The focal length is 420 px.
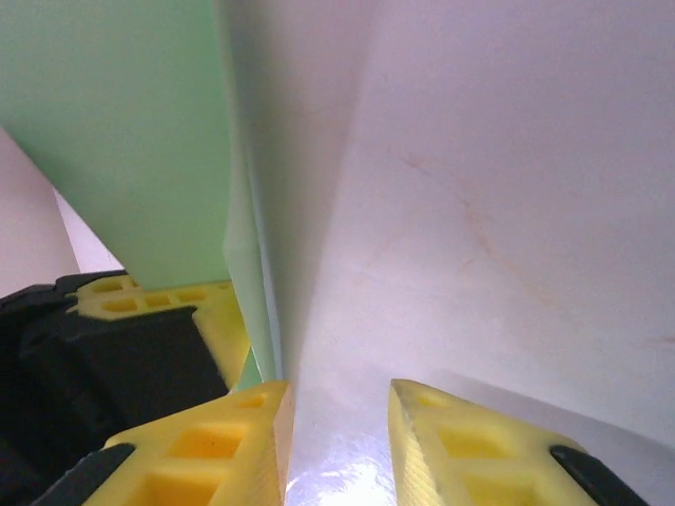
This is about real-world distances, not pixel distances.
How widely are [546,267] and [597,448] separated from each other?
41 millimetres

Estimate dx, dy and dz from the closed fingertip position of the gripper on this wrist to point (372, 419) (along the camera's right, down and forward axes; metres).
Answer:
(0.012, 0.026, 0.054)

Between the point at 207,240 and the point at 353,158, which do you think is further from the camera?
the point at 207,240

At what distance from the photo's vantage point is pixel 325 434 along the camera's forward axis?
17.8 cm

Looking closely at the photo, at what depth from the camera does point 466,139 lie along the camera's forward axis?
0.297 feet

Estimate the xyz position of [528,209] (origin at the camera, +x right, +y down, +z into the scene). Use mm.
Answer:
(40, -9, 85)

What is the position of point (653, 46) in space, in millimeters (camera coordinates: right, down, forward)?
(49, -32, 63)

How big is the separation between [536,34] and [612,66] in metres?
0.015

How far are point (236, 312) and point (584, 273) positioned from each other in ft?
0.369

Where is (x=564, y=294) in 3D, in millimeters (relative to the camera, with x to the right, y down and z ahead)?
(47, 9, 84)

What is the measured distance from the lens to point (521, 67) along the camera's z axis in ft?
0.256

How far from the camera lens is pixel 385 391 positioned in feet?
0.452

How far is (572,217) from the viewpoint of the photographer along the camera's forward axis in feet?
0.260

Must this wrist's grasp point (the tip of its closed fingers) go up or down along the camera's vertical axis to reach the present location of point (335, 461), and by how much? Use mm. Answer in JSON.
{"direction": "down", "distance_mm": 56}

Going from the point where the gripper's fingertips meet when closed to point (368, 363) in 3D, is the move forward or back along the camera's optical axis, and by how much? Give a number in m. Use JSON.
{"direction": "forward", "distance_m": 0.046}

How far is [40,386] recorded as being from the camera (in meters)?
0.117

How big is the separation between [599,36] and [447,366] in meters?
0.082

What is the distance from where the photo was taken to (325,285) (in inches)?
5.74

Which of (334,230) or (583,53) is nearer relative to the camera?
(583,53)

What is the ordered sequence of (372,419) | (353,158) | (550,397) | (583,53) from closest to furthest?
(583,53) < (550,397) < (353,158) < (372,419)

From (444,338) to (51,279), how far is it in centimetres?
62.0

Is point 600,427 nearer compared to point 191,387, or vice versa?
point 600,427

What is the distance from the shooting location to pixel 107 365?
0.121 metres

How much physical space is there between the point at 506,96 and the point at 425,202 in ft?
0.102

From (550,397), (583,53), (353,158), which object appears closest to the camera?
(583,53)

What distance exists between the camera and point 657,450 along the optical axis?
8.0 centimetres

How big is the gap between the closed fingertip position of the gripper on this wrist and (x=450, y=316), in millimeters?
36
